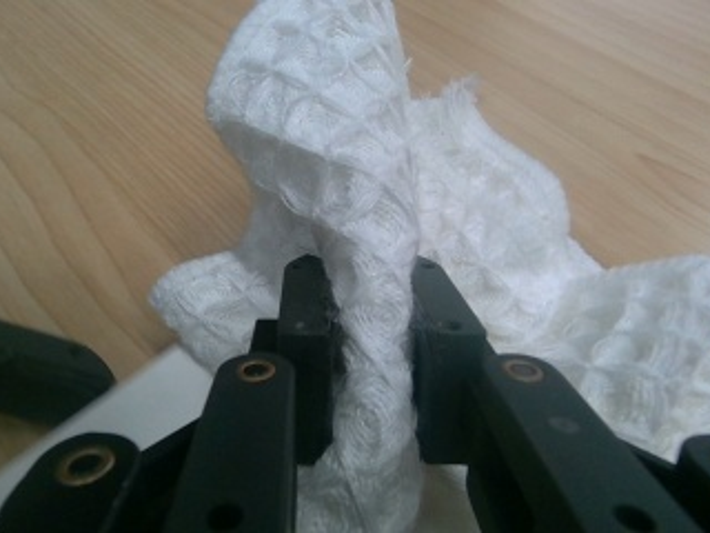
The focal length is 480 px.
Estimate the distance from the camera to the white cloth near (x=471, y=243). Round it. From the viewpoint of this photo, the white cloth near (x=471, y=243) is 0.13 meters away.
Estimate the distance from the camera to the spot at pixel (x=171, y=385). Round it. From the viewpoint of this photo, the spot at pixel (x=171, y=385) is 0.11 meters away.
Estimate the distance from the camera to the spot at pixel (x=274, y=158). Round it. From the viewpoint of this photo, the spot at pixel (x=274, y=158) is 0.09 meters away.
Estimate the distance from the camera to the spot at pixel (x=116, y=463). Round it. From the viewpoint of this photo, the spot at pixel (x=116, y=463) is 0.05 meters away.
